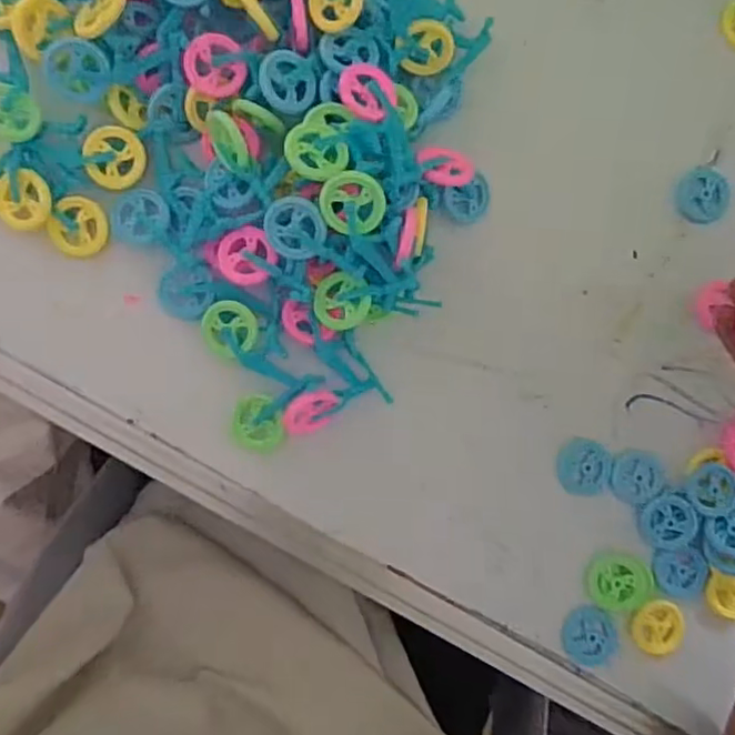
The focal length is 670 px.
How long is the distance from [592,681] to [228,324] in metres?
0.28

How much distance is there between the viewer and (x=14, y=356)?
34.6 centimetres

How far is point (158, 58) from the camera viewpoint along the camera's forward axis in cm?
32.7

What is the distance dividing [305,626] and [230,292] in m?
0.22

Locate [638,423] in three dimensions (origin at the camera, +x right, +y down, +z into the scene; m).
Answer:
(0.174, 0.036, 0.430)

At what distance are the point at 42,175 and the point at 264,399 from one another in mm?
156

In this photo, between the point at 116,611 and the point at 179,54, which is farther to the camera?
the point at 116,611

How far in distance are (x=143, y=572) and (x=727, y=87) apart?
0.46m

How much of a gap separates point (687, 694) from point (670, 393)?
172 mm

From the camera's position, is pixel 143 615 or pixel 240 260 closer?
pixel 240 260

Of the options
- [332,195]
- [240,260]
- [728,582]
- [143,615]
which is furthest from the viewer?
[143,615]

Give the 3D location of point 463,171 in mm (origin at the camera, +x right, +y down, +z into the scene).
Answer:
(49, -99, 338)

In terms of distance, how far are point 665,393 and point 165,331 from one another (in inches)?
10.93

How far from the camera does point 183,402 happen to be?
36.4 cm

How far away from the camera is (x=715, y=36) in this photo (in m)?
0.38

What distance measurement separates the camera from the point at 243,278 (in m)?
0.34

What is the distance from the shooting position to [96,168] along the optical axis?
33.2cm

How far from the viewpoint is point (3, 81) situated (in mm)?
324

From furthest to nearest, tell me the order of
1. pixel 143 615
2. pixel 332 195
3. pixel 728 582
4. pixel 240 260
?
1. pixel 143 615
2. pixel 728 582
3. pixel 240 260
4. pixel 332 195

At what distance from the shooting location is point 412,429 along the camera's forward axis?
43.4cm

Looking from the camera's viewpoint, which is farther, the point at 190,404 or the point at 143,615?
the point at 143,615

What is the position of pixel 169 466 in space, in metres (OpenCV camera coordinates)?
(-0.103, 0.051, 0.352)

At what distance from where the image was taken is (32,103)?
1.051 feet
